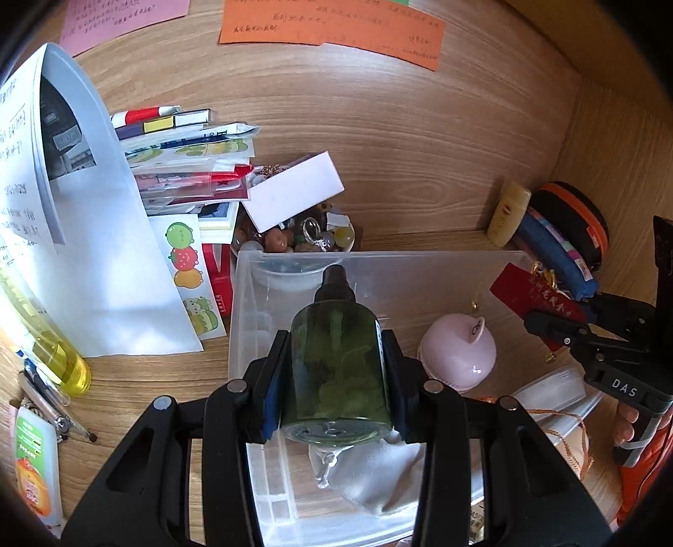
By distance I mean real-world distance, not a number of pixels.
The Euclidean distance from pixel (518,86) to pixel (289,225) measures 35.0 cm.
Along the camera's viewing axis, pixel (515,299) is 15.6 cm out.
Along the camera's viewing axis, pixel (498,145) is 27.6 cm out.
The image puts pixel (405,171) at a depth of 27.4 cm.
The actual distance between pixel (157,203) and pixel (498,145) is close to 38.6 cm.
